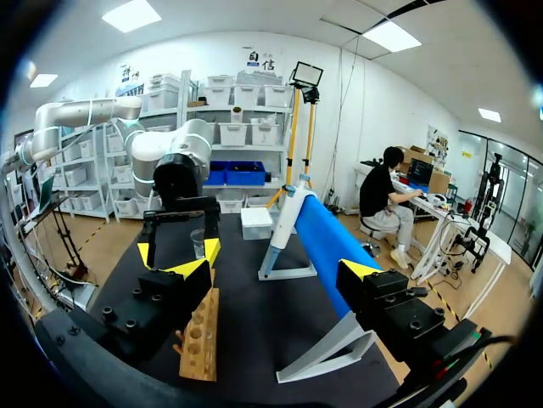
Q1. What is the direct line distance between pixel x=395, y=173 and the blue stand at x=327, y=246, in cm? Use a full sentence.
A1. The Euclidean distance from pixel x=395, y=173 to the blue stand at x=327, y=246 measures 212.2 cm.

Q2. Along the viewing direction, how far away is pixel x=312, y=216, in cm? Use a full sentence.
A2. The depth of pixel x=312, y=216 is 27.1 cm.

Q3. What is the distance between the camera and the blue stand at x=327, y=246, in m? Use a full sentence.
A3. The camera sees the blue stand at x=327, y=246 at a depth of 0.210 m.

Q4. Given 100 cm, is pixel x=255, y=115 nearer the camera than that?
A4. Nope.

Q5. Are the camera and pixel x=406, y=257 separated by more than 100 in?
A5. Nope.

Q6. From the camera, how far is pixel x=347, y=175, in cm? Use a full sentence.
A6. The depth of pixel x=347, y=175 is 270.1 cm.

